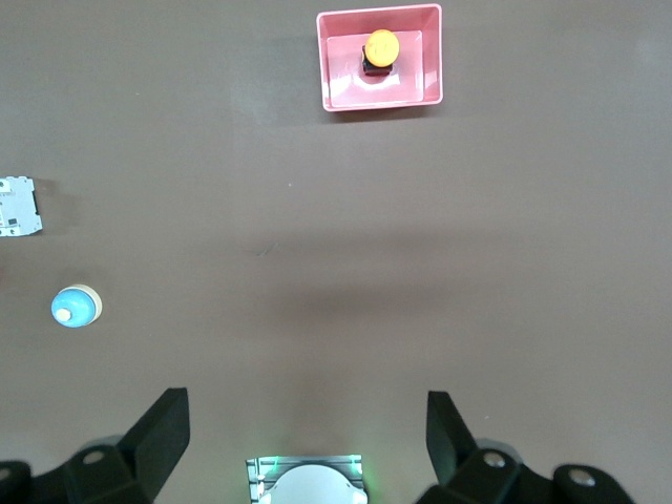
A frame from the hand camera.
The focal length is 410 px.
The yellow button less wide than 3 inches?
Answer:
Yes.
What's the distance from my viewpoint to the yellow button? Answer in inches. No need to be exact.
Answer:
18 inches.
